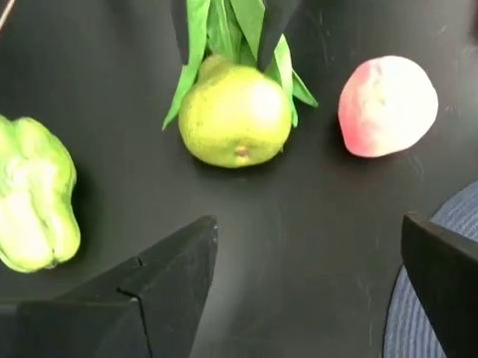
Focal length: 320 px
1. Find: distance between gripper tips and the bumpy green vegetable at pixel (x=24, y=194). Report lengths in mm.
Approximately 185 mm
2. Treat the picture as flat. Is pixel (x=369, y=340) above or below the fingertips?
Below
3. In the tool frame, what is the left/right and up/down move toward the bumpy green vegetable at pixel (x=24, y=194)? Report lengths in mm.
166 mm to the left / 21 mm down
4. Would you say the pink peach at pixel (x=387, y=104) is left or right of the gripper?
Right
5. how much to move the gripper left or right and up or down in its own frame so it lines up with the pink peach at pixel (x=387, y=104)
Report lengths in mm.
62 mm to the right / 23 mm up
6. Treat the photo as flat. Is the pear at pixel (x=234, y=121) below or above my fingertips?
Above
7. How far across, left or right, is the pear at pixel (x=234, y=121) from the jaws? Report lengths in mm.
44 mm to the left
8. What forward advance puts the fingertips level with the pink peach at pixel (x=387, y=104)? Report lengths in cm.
Approximately 13.8 cm
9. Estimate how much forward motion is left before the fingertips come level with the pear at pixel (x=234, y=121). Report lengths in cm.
Approximately 11.4 cm
